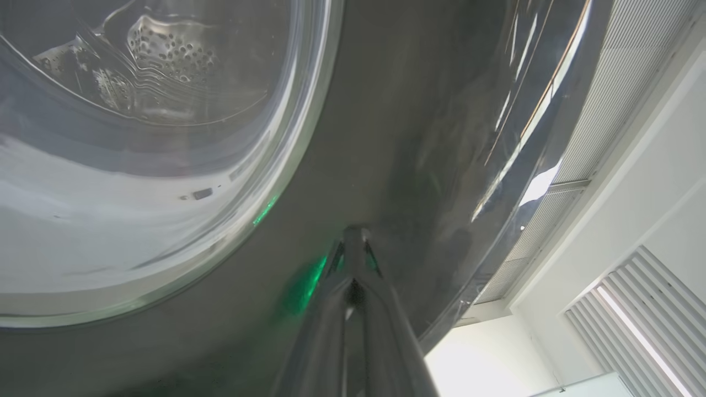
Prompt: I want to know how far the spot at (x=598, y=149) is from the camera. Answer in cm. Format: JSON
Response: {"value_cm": 152.9}

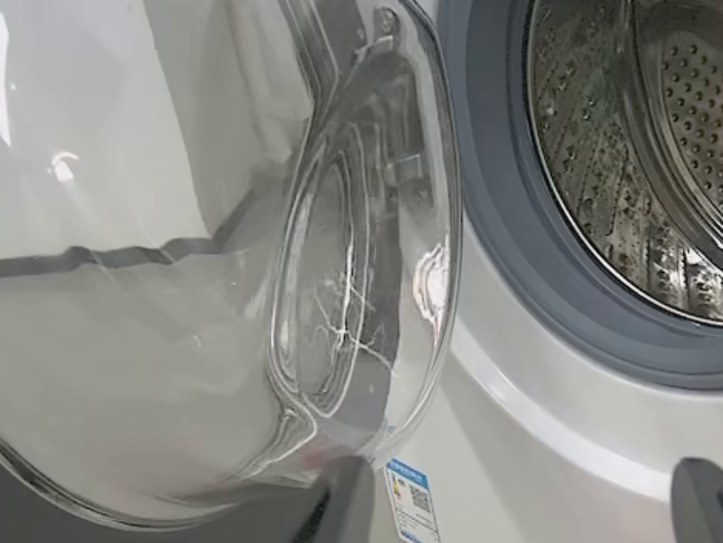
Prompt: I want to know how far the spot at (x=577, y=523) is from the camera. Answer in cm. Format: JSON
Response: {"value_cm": 55.8}

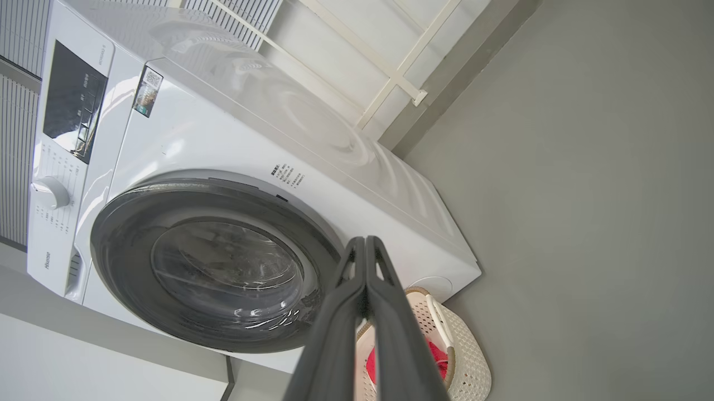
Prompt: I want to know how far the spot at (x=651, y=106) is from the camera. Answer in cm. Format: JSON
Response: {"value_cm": 44.8}

